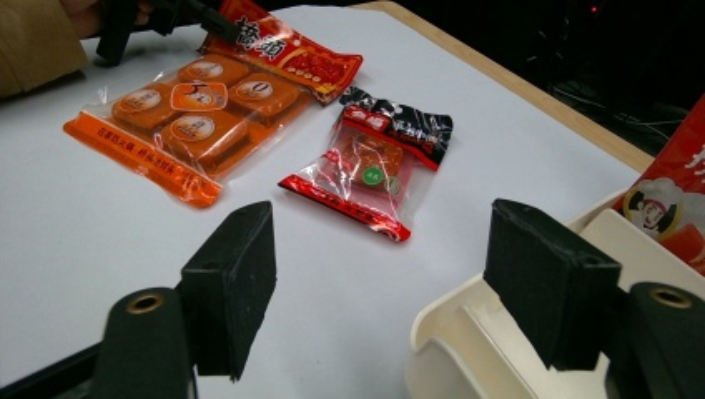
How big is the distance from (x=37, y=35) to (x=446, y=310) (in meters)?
0.421

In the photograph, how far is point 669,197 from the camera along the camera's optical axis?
21.7 centimetres

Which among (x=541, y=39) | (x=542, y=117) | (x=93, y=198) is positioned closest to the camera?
(x=93, y=198)

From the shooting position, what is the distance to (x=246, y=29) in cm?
42.4

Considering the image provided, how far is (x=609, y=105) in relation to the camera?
156.5 centimetres

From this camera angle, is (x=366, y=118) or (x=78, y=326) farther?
(x=366, y=118)

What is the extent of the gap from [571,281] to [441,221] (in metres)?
0.226

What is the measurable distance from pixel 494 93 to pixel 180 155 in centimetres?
34.9

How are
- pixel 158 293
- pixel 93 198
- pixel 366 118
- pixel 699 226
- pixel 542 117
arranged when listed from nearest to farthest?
pixel 158 293, pixel 699 226, pixel 93 198, pixel 366 118, pixel 542 117

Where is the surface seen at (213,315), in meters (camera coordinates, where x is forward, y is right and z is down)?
(0.066, -0.025, 0.021)

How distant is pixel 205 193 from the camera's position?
0.942ft

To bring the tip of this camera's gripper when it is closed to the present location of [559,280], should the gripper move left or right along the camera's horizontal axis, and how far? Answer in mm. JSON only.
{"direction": "right", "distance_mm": 32}

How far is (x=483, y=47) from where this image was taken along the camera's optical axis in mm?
1553

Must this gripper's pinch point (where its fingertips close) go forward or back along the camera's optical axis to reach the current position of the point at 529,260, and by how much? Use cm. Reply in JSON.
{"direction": "back", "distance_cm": 3.2}

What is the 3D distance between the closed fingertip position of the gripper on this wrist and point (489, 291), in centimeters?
14.0

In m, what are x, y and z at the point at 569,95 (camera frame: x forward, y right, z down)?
(1.717, 1.040, -0.497)

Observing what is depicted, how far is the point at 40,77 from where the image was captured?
347 mm

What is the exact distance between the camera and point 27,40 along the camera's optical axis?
1.069 feet

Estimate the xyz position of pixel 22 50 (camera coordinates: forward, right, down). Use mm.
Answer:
(326, -298, -135)

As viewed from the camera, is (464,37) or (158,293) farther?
(464,37)

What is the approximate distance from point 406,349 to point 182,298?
183 mm

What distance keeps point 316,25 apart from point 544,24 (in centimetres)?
136.5

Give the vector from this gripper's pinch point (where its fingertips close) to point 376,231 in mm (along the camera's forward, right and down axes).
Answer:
(167, 10, 18)

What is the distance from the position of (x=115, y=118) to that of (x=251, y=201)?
15.6 centimetres

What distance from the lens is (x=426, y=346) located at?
5.77 inches

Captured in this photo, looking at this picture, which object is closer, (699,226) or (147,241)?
(699,226)

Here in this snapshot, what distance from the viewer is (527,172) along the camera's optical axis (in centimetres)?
33.9
